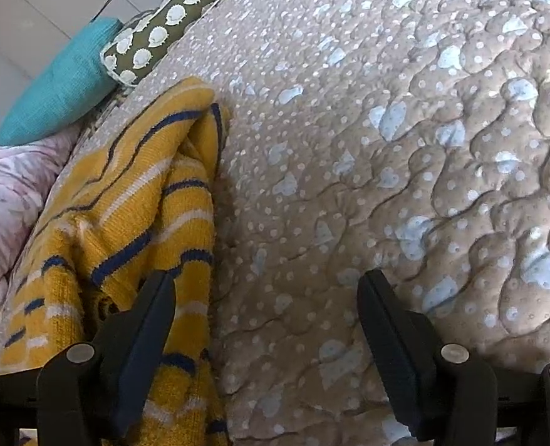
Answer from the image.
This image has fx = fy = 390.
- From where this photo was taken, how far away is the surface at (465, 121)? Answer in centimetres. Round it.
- About 13cm.
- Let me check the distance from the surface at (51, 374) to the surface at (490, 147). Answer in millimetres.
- About 142mm.
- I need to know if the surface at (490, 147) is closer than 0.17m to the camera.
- Yep.
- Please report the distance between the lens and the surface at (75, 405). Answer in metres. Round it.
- About 0.06m.
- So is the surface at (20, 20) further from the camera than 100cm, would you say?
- Yep.
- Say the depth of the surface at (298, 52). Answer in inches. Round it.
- About 10in.
